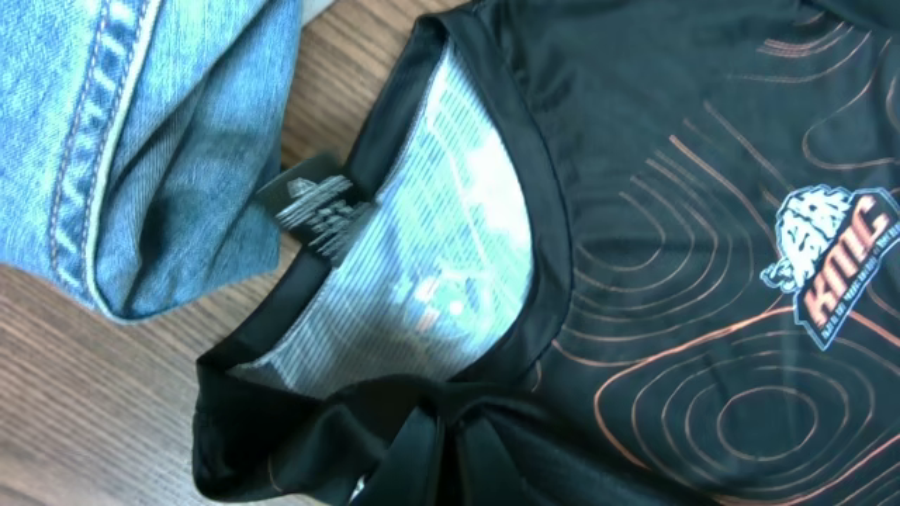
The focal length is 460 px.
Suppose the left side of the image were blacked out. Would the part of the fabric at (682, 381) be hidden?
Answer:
no
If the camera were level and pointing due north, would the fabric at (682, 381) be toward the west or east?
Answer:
east
